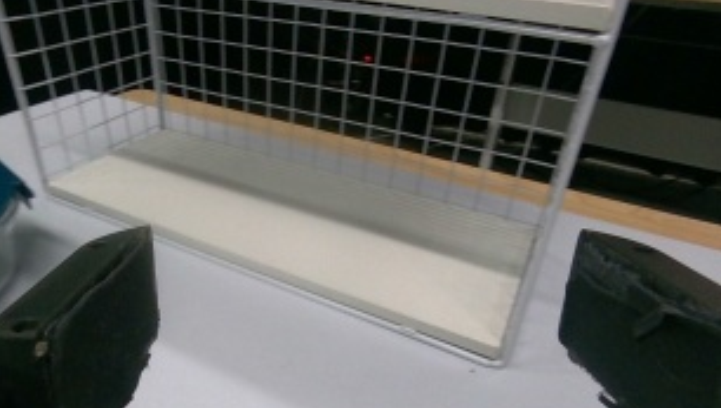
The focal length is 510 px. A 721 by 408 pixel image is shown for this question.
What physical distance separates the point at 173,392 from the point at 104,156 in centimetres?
29.7

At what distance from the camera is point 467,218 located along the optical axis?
43.6 centimetres

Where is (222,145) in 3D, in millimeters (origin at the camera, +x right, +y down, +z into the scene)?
(-143, -60, 521)

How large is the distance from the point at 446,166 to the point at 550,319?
0.225 m

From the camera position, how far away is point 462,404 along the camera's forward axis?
11.14 inches

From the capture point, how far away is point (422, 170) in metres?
0.523

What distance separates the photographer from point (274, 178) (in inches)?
18.41

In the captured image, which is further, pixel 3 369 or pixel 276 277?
pixel 276 277

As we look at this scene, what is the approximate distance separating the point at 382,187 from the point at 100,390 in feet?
1.329

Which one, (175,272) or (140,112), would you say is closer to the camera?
(175,272)

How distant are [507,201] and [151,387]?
34.4 cm

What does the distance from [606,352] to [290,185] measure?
15.43 inches

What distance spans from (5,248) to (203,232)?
0.135m

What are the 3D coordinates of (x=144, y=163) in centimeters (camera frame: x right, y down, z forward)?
(-20.5, -3.8, 47.0)

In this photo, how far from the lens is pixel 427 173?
521 mm

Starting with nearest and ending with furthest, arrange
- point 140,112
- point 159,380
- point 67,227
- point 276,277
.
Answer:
1. point 159,380
2. point 276,277
3. point 67,227
4. point 140,112

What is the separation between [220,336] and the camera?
30.6 cm

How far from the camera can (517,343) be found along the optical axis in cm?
32.9

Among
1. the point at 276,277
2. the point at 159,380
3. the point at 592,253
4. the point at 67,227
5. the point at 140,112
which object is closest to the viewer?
the point at 592,253

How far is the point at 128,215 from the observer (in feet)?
1.293

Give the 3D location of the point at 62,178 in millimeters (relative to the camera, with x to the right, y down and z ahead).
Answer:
(-266, -24, 434)

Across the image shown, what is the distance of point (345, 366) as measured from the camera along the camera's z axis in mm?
297

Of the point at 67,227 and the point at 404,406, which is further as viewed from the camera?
the point at 67,227
